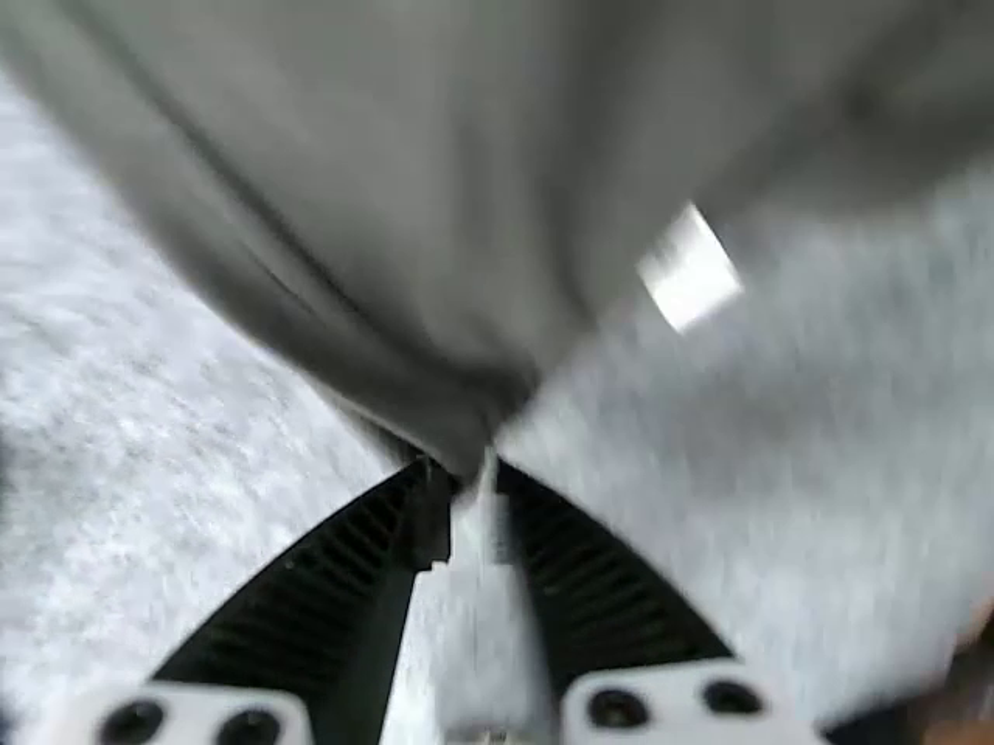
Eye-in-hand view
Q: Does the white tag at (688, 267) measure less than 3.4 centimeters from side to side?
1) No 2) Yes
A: 2
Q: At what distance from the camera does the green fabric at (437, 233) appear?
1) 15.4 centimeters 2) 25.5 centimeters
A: 1
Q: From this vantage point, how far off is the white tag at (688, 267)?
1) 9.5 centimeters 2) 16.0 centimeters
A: 2
